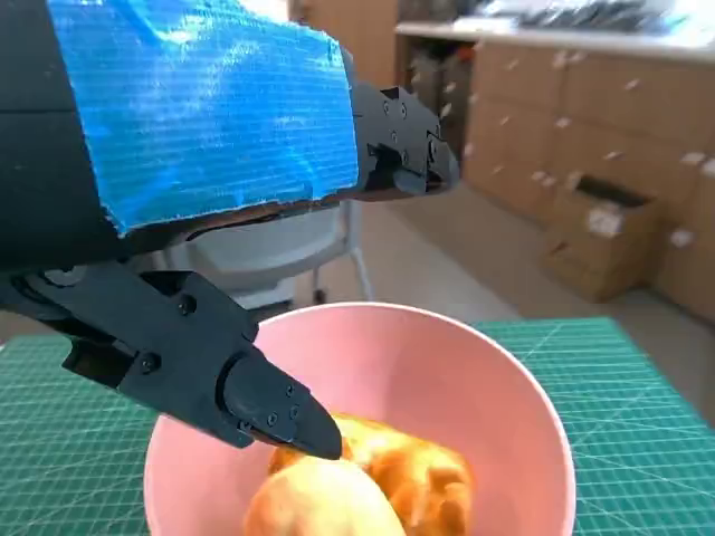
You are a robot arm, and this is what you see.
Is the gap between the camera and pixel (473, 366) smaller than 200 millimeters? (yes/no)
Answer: No
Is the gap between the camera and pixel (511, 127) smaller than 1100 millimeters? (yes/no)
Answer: No
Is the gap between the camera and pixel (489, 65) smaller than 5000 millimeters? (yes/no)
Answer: Yes
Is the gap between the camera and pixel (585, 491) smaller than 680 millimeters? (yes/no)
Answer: Yes
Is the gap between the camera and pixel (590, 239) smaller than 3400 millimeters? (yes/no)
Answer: Yes
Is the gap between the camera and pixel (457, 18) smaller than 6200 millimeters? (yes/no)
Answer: Yes
